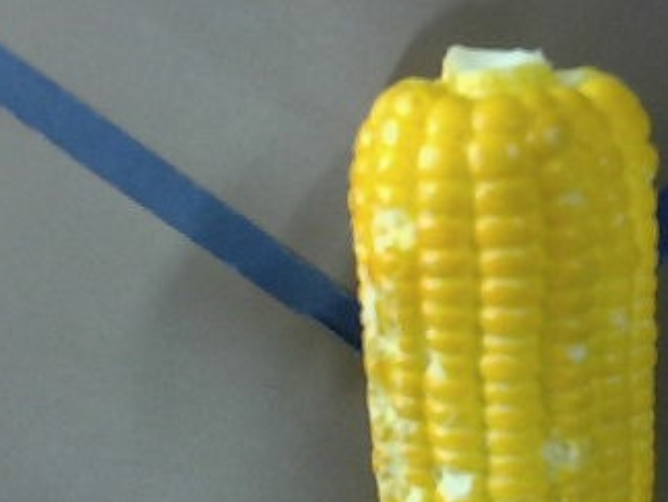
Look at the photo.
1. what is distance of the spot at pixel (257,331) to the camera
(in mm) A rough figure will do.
It's 193 millimetres away.
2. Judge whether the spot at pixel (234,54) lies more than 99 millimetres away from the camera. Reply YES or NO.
YES
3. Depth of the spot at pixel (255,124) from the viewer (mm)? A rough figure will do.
Roughly 182 millimetres.
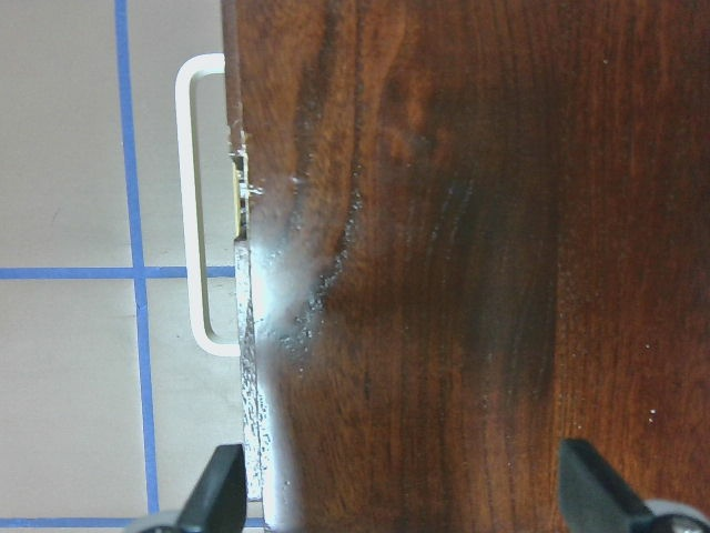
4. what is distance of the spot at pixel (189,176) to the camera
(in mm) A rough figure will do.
It's 289 millimetres away.
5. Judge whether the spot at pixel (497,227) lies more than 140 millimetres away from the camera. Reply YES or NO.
YES
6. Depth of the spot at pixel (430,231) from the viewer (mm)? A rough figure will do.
Roughly 238 millimetres.
